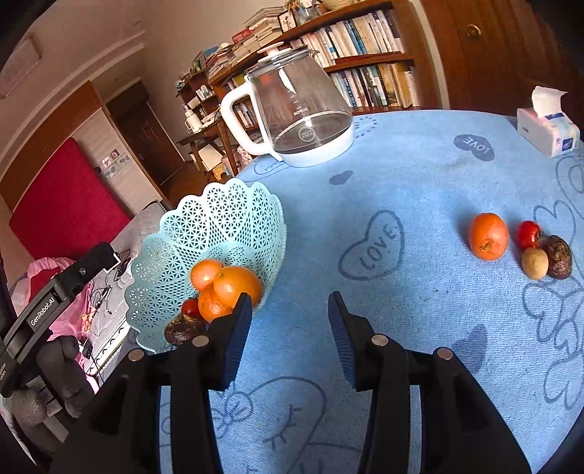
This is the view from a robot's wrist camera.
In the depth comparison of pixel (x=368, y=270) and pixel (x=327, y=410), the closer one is pixel (x=327, y=410).
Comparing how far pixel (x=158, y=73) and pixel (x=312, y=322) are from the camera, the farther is pixel (x=158, y=73).
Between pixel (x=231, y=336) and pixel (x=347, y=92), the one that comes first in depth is pixel (x=231, y=336).
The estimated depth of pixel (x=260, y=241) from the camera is 25.3 cm.
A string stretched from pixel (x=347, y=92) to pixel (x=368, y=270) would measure 111.9 cm.
